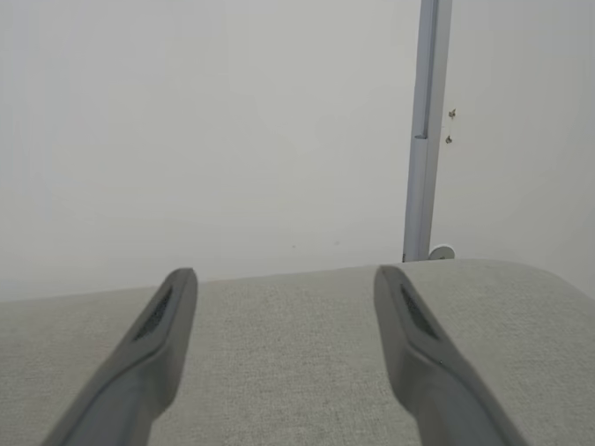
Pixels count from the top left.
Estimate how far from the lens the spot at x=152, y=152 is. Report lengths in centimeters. Looks like 57.7 centimeters.
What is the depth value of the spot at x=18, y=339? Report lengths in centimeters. 37.7 centimeters.
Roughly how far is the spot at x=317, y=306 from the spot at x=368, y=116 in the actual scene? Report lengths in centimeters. roughly 30.3 centimeters
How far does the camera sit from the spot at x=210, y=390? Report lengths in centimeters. About 31.1 centimeters from the camera.
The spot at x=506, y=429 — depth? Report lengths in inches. Somewhere near 2.6 inches.
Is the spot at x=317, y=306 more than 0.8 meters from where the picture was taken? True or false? false
